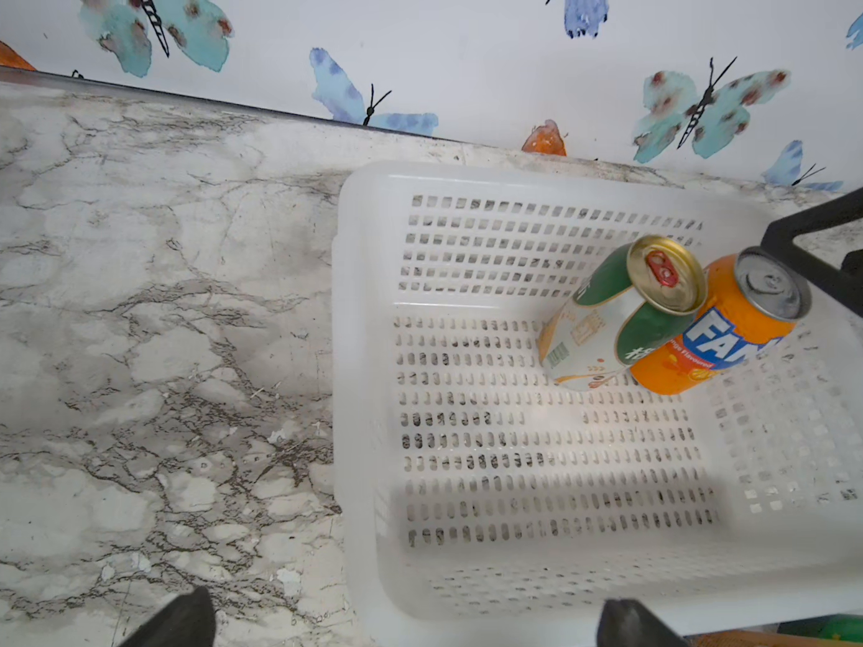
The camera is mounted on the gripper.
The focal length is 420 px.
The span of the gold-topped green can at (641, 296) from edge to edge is 5.9 cm.
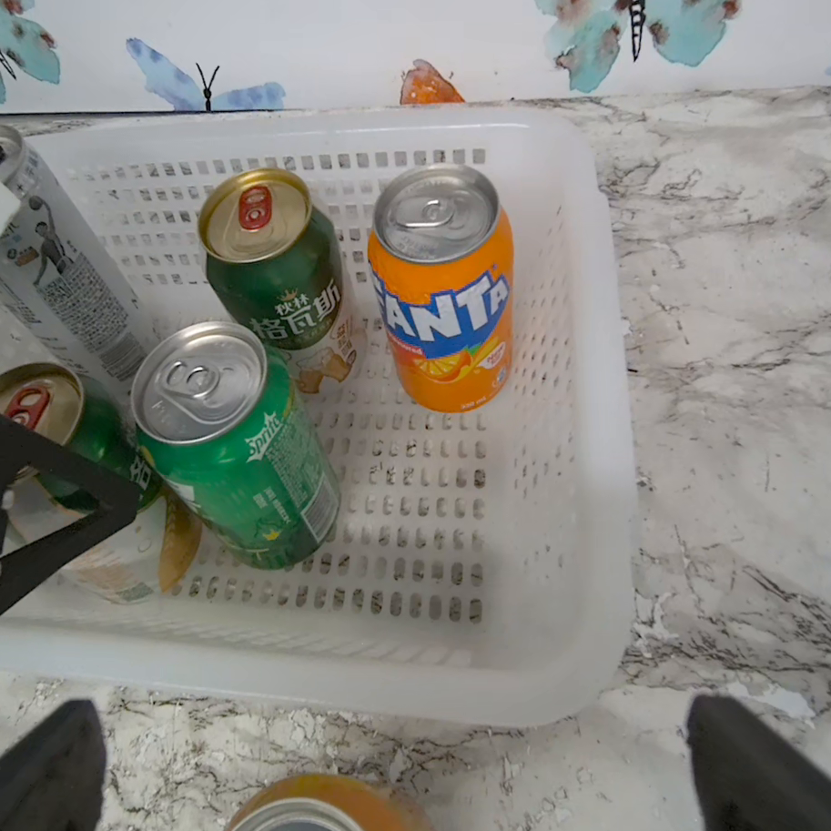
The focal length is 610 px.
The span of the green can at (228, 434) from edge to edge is 5.7 cm.
